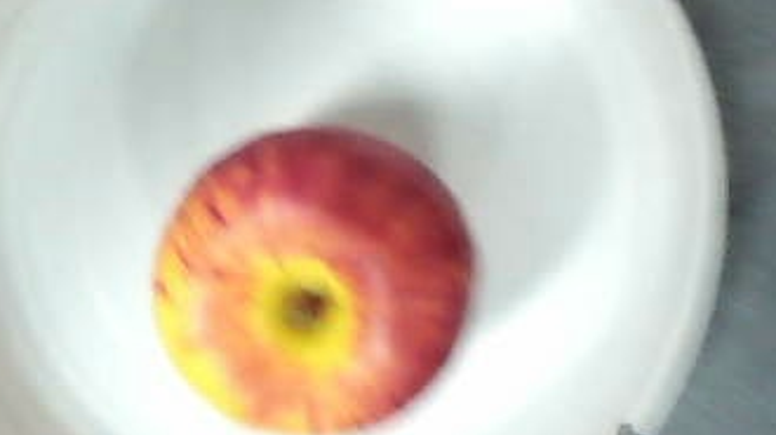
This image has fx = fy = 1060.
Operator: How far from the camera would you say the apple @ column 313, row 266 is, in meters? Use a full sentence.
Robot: Seen from the camera, the apple @ column 313, row 266 lies at a depth of 0.210 meters.
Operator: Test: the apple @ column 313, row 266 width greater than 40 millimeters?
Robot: Yes
